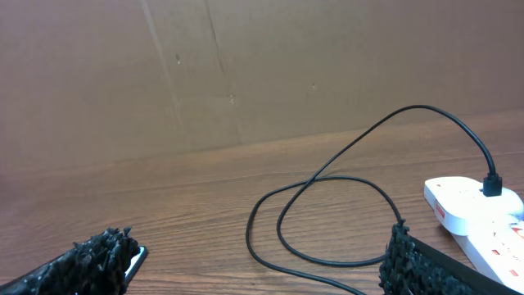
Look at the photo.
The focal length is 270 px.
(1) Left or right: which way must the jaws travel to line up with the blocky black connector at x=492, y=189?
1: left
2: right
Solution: 2: right
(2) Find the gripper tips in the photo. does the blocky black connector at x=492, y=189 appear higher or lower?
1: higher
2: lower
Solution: 1: higher
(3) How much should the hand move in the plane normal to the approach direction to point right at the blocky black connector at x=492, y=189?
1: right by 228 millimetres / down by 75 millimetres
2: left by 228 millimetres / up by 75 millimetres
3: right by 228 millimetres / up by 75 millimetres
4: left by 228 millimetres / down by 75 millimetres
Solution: 1: right by 228 millimetres / down by 75 millimetres
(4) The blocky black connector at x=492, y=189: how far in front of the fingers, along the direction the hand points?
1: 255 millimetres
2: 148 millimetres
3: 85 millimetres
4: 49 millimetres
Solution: 2: 148 millimetres
